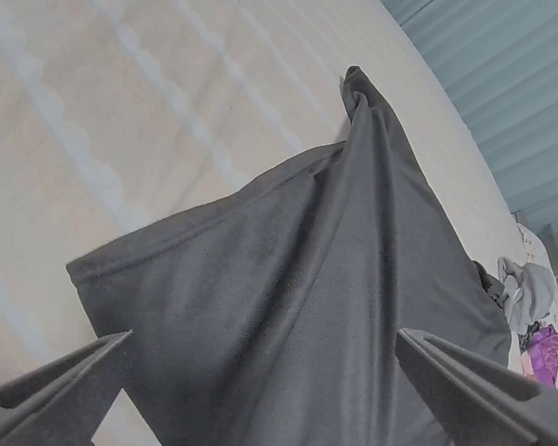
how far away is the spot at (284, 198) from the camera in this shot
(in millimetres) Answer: 200 mm.
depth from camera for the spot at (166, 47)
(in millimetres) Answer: 181 mm.
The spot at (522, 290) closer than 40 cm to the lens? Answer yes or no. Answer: No.
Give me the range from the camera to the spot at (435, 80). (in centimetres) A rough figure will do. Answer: 99 cm.
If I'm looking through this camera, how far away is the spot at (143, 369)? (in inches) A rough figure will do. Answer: 4 in.
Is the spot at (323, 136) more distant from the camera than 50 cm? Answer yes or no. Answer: No.
